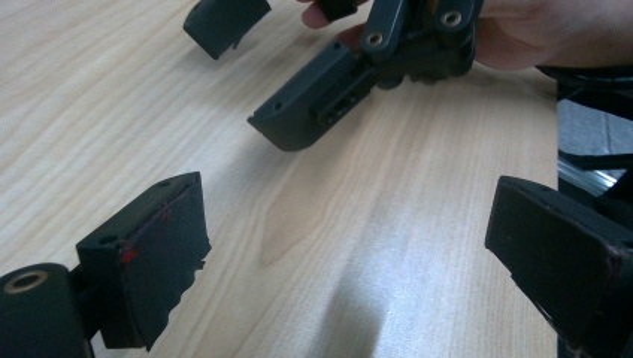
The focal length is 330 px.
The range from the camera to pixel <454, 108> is 20.9 cm.
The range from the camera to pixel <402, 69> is 10.3 cm.
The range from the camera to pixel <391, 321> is 12.8 cm.
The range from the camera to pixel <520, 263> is 8.3 cm.
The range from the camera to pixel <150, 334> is 6.7 cm.
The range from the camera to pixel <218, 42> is 16.5 cm.
